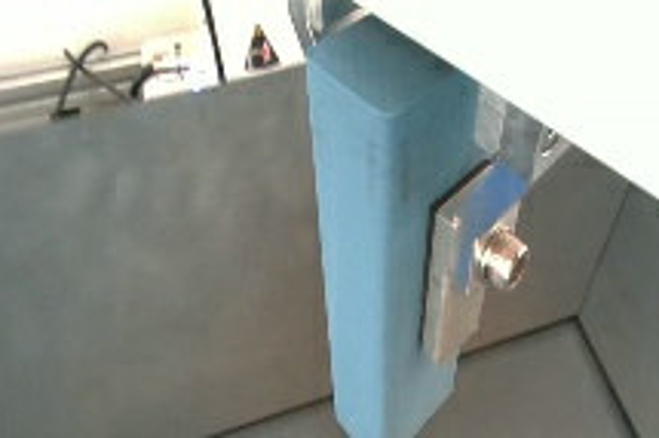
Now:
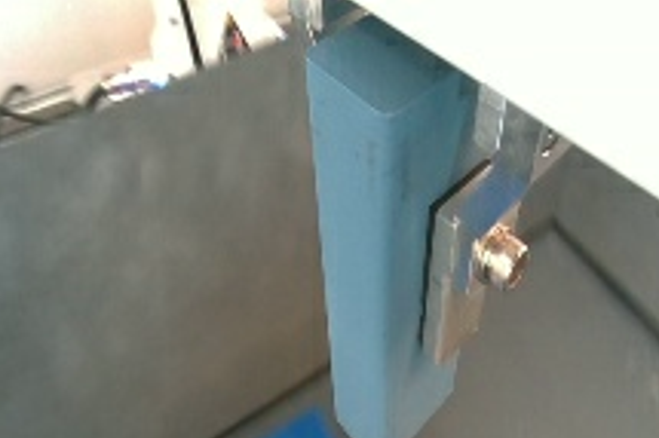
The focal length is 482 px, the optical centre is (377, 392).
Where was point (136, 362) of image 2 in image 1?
[91, 364]
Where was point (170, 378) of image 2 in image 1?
[122, 386]
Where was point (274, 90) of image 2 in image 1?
[262, 124]
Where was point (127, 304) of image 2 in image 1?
[88, 309]
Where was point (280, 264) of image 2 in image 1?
[247, 301]
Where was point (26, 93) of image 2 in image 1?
[105, 50]
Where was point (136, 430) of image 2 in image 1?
[84, 426]
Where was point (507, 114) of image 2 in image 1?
on the gripper
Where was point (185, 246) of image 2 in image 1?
[151, 265]
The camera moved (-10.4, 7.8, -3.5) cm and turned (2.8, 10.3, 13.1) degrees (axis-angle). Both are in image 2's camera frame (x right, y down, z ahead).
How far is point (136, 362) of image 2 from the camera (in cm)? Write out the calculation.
Match in image 1: (91, 364)
Lens distortion: small, but non-square pixels can throw off triangulation
Depth by eye ~ 37.1 cm
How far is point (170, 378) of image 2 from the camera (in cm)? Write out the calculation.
Match in image 1: (122, 386)
Lens distortion: small
Corrected for the turn = (122, 386) rotated by (-2.8, -10.3, -13.1) degrees = (7, 486)
Disparity in x = 7 - 170 = -163 px
Pixels from centre = 7 - 377 = -370 px
Depth = (focal length * move right - pixels from centre * move ahead) / disparity = (482 * (-10.4) - (-370) * (-3.5)) / (-163) = (-5012.8 - 1295) / (-163) = -6307.8 / (-163) = 38.7 cm
